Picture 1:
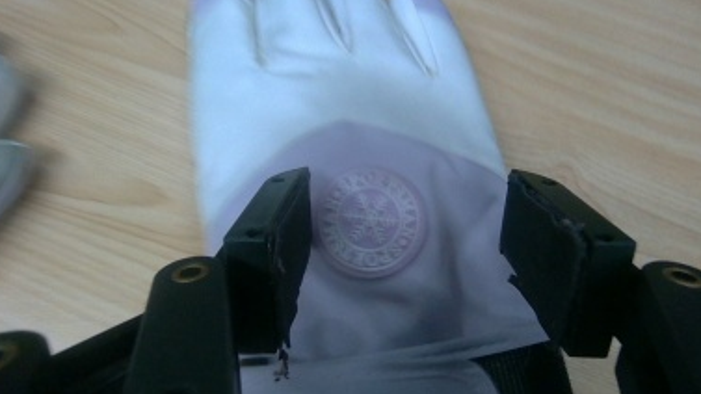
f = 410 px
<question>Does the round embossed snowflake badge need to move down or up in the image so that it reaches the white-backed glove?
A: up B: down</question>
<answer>A: up</answer>
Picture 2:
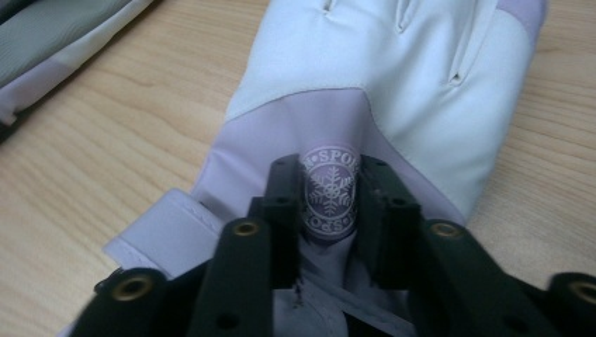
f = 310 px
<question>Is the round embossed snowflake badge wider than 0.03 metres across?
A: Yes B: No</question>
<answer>B: No</answer>
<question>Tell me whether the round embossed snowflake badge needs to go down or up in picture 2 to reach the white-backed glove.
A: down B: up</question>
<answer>B: up</answer>
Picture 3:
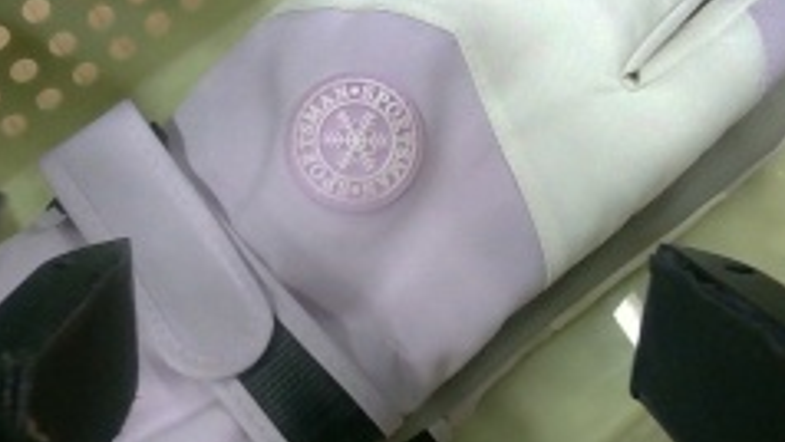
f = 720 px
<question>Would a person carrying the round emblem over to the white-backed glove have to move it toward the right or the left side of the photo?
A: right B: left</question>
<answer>A: right</answer>
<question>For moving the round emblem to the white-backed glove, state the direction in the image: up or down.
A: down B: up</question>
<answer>B: up</answer>
